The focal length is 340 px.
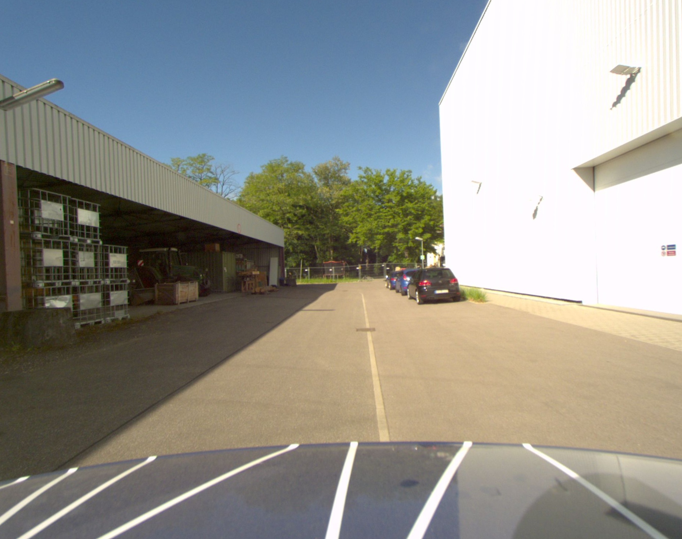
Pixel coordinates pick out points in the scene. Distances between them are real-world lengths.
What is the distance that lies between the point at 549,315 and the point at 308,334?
23.2ft

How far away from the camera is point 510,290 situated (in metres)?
15.2

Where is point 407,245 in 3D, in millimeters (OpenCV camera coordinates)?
(8317, -2946, 40895)

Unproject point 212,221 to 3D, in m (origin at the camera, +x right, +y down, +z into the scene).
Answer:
(-6.39, -2.41, 17.25)

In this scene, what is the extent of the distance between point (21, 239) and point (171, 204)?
595 cm

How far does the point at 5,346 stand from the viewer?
6.90 metres

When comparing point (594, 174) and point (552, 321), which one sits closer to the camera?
point (552, 321)

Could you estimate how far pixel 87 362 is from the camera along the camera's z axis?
21.5ft

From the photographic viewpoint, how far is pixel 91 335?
905 centimetres

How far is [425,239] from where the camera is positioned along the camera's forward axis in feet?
135

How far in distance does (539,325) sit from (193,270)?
17.5m

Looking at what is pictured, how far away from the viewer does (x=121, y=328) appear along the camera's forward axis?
33.3 feet

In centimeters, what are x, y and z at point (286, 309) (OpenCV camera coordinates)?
(-223, 167, 1419)

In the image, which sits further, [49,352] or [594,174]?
[594,174]

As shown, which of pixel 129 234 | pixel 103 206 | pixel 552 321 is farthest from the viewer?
pixel 129 234

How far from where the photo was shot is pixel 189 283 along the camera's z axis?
17151mm

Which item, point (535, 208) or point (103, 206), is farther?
point (103, 206)

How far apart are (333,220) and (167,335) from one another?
43.8 m

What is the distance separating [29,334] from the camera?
22.8 ft

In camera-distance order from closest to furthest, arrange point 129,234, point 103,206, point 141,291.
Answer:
point 141,291, point 103,206, point 129,234

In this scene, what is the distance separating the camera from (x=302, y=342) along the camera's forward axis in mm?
7945

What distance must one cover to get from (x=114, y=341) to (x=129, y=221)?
16.2 m

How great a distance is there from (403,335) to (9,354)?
8.26 metres
